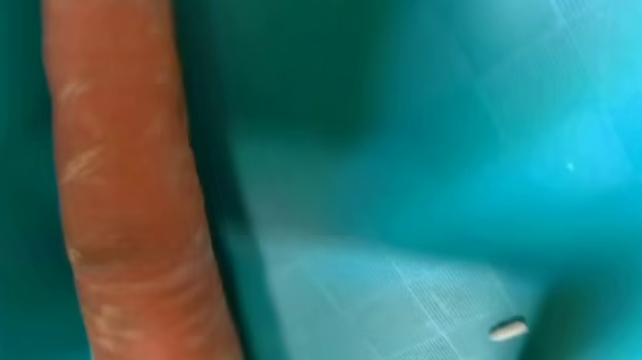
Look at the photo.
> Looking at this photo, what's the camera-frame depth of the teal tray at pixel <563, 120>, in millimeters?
78
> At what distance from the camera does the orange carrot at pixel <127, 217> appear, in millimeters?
69
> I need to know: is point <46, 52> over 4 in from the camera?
no
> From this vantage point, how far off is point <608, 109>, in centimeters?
7.7
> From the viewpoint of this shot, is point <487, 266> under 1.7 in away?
no
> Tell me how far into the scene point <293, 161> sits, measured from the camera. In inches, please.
3.3
